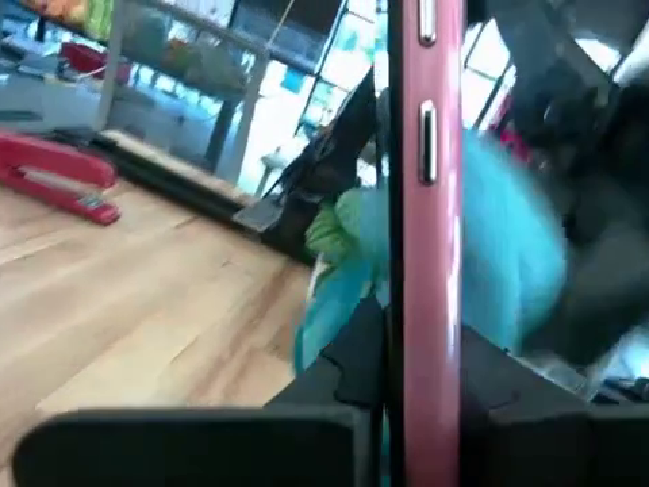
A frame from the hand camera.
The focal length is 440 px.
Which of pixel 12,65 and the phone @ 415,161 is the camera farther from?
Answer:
pixel 12,65
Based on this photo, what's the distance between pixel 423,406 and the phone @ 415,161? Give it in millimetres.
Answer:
36mm
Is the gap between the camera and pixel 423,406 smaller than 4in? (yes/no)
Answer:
yes
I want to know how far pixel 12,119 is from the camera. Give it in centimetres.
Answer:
291.9cm
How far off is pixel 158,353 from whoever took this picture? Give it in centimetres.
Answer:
37.3cm
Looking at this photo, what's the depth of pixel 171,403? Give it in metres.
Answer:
0.332m
